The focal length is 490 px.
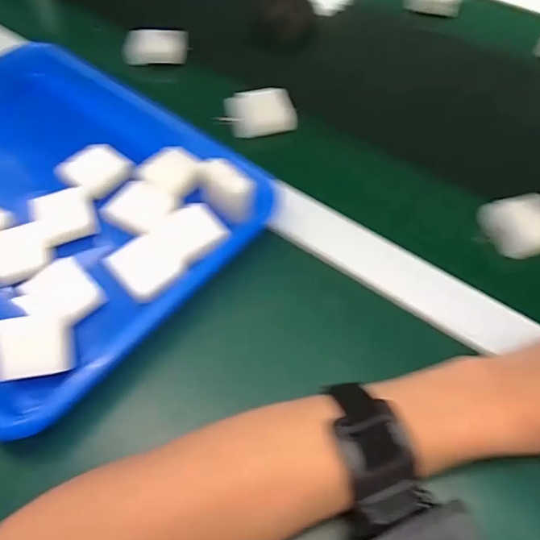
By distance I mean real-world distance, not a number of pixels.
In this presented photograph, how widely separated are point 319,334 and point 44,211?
22.5cm

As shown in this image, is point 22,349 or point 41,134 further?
point 41,134

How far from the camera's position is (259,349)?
352 mm

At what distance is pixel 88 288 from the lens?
0.329 meters

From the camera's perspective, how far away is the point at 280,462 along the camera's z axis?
25.0cm

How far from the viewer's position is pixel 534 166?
54.9cm

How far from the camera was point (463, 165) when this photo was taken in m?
0.593

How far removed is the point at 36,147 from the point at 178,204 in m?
0.233

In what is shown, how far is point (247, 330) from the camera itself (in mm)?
351

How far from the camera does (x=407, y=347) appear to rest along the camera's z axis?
1.113 feet

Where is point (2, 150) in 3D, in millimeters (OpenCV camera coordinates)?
(-271, -121, 487)

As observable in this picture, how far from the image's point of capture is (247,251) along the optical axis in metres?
0.354

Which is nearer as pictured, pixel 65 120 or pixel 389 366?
pixel 389 366

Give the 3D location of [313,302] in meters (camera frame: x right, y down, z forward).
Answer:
(0.031, 0.023, 0.353)

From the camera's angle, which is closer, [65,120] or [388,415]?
[388,415]

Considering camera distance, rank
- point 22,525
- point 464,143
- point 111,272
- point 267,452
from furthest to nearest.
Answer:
point 464,143, point 111,272, point 267,452, point 22,525

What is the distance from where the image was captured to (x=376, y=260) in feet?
1.176

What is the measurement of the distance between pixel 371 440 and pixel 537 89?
1.503ft

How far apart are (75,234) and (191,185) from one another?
94 millimetres

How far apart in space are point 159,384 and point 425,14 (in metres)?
0.512

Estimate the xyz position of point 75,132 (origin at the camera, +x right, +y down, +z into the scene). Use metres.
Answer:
(-0.197, -0.139, 0.487)

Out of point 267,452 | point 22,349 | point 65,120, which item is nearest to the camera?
point 267,452

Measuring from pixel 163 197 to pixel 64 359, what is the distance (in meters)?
0.137
